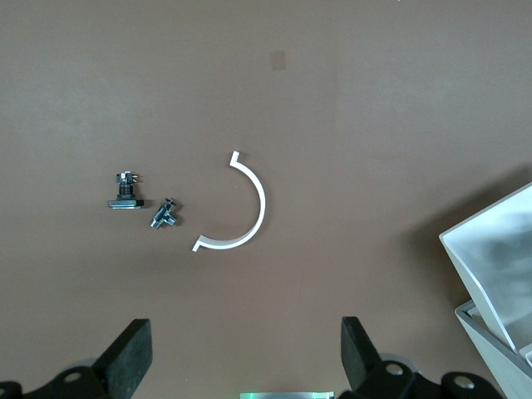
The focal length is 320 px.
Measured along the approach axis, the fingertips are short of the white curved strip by 418 mm.
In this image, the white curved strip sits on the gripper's left.
